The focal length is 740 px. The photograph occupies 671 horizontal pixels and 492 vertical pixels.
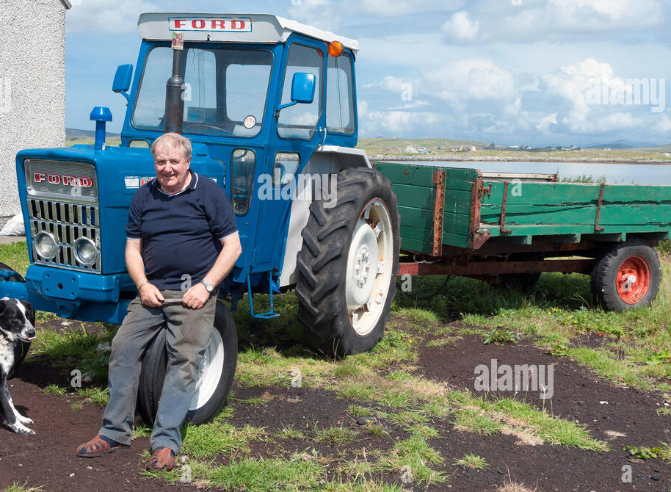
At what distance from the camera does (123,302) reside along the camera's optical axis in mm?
4553

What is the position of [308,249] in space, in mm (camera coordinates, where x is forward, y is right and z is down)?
(5657, -206, 24)

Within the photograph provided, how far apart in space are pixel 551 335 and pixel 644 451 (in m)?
2.66

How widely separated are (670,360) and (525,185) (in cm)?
201

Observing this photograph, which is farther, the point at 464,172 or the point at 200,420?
the point at 464,172

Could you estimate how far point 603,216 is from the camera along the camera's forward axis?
812cm

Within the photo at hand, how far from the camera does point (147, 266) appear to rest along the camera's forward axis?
4260 millimetres

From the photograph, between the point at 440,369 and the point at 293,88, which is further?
the point at 440,369

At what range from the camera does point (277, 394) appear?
5.37 metres

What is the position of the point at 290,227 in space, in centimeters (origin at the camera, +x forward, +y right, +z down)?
(573, -35, -15)

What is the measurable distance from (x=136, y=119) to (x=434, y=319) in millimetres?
3923

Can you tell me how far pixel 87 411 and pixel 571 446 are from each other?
3105mm

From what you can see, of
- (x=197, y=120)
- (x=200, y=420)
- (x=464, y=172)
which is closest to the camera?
(x=200, y=420)

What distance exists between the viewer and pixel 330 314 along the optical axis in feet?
18.8

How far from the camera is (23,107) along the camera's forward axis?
1241 centimetres

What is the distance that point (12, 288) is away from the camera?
4.79 m

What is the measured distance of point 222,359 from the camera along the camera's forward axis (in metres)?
4.72

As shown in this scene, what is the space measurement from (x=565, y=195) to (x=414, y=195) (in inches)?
63.1

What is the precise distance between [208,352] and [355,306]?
189cm

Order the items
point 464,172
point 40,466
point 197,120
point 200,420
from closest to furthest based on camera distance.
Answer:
point 40,466, point 200,420, point 197,120, point 464,172

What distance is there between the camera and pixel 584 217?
313 inches

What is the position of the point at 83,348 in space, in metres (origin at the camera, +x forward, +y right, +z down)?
(6.04, -2.08, 0.84)
